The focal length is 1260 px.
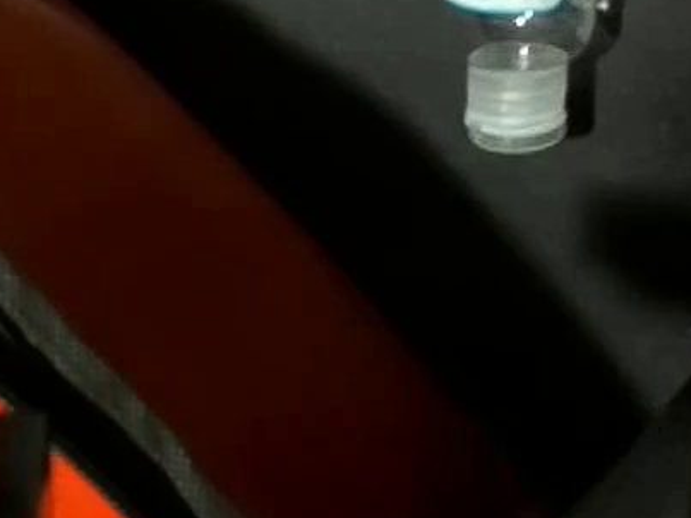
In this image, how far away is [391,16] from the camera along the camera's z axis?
0.34m

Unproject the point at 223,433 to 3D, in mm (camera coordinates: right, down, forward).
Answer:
(-27, 39, 276)

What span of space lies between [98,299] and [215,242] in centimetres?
5.5

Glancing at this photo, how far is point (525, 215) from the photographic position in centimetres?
36.2

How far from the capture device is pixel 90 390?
0.20 meters

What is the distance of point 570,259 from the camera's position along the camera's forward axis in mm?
366

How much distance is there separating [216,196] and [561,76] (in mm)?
90

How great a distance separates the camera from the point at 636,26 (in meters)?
0.33

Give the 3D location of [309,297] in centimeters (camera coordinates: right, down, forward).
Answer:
(-1.0, 1.1, 34.1)

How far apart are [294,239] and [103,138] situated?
0.07m

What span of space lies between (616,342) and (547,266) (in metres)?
0.03

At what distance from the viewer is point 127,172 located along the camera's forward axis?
306 millimetres

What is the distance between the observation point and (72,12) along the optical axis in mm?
330

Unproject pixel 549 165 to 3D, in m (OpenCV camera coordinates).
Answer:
(0.053, -0.025, 0.353)

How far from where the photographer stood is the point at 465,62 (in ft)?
1.13

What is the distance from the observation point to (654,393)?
1.245ft
